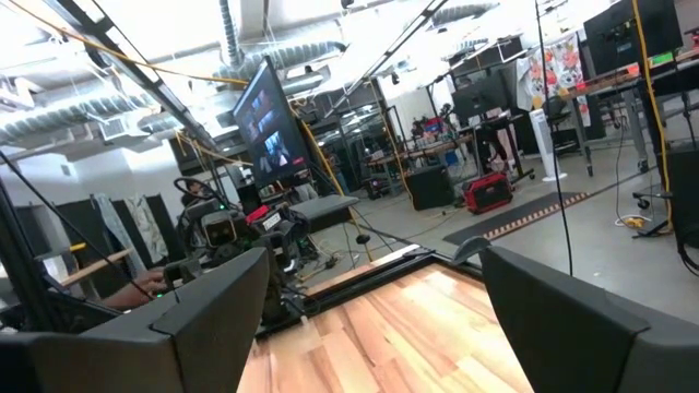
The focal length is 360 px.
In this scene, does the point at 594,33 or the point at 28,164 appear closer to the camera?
the point at 594,33

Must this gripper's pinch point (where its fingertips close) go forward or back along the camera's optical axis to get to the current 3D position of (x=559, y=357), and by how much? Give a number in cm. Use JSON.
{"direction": "back", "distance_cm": 3.4}

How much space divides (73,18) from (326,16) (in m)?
2.947

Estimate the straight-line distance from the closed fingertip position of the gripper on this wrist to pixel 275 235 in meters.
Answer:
0.495

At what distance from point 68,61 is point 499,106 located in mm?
5364

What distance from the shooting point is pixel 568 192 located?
12.263 feet

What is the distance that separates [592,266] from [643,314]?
265.2 centimetres

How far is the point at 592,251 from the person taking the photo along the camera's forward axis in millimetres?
2407

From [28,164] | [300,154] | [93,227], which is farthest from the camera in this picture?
[28,164]

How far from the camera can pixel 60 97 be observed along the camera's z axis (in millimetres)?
4400

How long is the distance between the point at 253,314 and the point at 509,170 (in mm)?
5431

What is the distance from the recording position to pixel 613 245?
7.854ft

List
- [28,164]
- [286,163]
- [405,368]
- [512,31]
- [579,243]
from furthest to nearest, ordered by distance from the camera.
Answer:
[512,31]
[28,164]
[579,243]
[286,163]
[405,368]

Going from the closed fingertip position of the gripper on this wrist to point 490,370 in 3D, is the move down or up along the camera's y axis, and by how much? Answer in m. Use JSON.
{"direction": "down", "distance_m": 0.182}

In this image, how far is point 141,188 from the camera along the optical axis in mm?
5418

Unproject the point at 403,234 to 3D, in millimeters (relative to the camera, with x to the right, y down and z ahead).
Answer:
(701, 428, 4386)

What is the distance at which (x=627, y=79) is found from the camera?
2700mm

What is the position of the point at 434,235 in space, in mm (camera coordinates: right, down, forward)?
(968, 396, 3932)

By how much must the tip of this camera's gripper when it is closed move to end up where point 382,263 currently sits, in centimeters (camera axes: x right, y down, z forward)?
(8.2, 14.6, 80.2)

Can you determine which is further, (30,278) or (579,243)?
(579,243)

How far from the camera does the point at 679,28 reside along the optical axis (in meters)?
2.041

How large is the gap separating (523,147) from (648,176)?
1873mm

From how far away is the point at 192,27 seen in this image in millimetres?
4236

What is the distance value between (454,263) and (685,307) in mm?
1649

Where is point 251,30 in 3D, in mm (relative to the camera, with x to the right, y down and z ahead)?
(-1198, -2140, 4455)

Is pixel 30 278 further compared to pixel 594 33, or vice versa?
pixel 594 33

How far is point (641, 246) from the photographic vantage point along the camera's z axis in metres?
2.254
